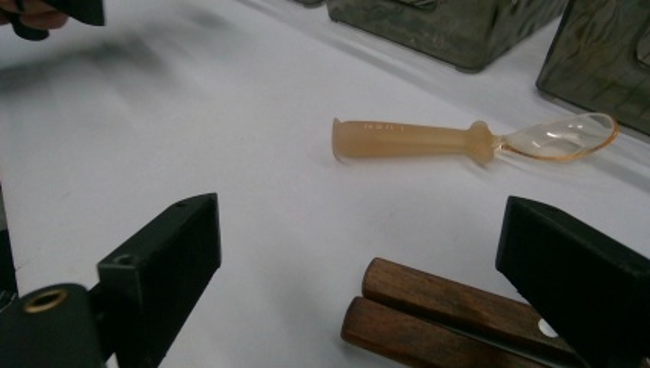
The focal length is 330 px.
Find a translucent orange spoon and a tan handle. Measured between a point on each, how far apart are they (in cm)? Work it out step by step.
Translucent orange spoon: at (563, 140), depth ≈ 16.3 cm
Tan handle: at (362, 138), depth ≈ 16.9 cm
Offset across the image ≈ 9.8 cm
Depth offset = 16.9 - 16.3 = 0.6 cm
Straight-line distance = √(offset across the image² + depth offset²) = √(9.8² + 0.6²) = 9.8 cm
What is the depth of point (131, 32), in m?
0.343
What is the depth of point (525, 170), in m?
0.157
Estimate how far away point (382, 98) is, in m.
0.209
